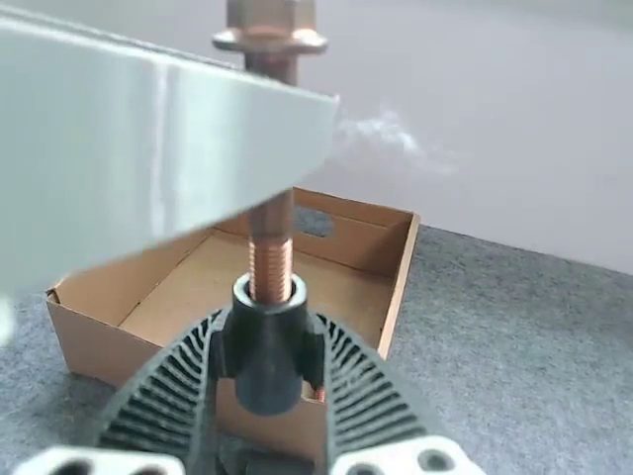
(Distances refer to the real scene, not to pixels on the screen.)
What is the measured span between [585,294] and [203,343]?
38.9 cm

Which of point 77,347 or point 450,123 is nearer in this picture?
point 77,347

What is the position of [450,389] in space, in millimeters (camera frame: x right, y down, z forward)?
(92, 106, 299)

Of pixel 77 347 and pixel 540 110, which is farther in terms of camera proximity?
pixel 540 110

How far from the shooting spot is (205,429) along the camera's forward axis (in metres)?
0.086

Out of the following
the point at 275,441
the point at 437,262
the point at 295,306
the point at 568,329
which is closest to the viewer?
the point at 295,306

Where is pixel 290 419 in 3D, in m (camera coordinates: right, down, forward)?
(-0.010, 0.096, 0.228)

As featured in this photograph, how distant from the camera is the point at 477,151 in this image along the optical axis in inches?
16.22

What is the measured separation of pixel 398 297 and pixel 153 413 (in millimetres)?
207

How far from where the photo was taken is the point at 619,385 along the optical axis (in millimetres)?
308

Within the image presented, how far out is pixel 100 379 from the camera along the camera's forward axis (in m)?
0.287

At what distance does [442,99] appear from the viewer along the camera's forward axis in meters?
0.398

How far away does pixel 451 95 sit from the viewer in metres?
0.395

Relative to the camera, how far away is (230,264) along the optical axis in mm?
387

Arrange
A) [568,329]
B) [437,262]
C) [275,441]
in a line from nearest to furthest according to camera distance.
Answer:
[275,441], [568,329], [437,262]

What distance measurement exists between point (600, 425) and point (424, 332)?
0.121 metres

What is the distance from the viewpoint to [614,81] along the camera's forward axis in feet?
1.157

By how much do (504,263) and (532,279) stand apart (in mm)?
27

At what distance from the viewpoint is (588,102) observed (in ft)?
1.199

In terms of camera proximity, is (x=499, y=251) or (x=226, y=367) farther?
(x=499, y=251)

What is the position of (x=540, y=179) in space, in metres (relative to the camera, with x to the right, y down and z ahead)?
(0.207, -0.045, 0.407)

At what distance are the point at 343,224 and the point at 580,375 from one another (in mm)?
202

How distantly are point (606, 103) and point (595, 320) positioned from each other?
0.573 ft
